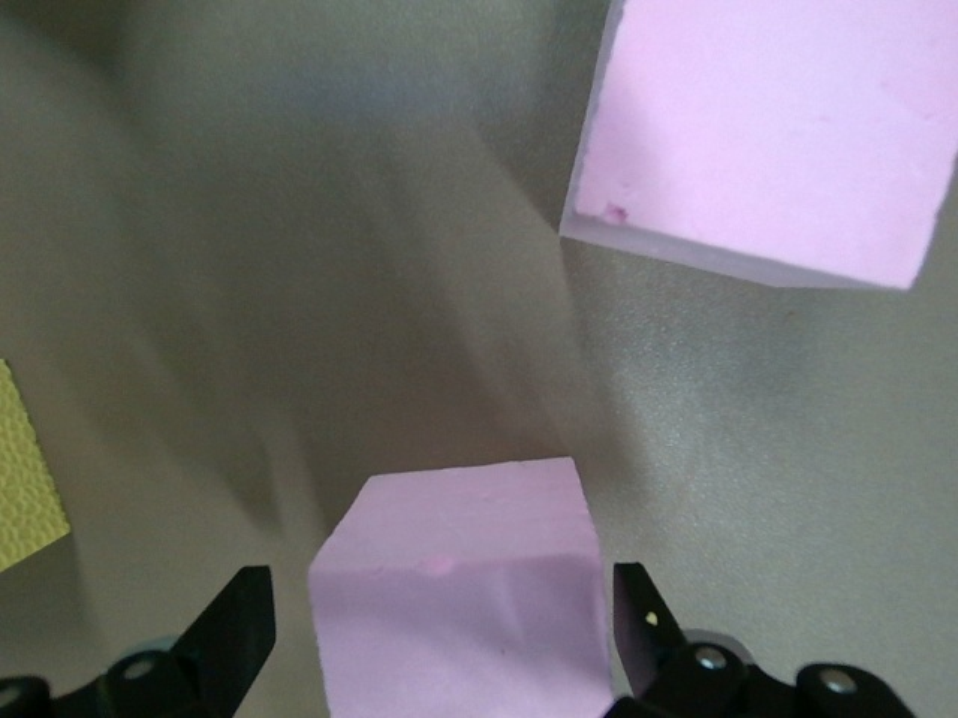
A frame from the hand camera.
Q: Towing the pink block seen at <457, 582> and the yellow block seen at <32, 512> away from the lens together, is the yellow block seen at <32, 512> the trailing one?
A: No.
Q: Held up as a printed transparency and seen from its printed side, which side of the yellow block seen at <32, 512> would the pink block seen at <457, 582> be on, left or right?
A: Right.
Q: If a wiper moved rightward across the whole photo, which would it pass later, the pink block seen at <457, 582> or the yellow block seen at <32, 512>?
A: The pink block.
Q: If the camera's view of one object were obstructed by the other after lining them up, which would be doing the obstructing, the yellow block seen at <32, 512> or the pink block seen at <457, 582>?
A: The pink block.
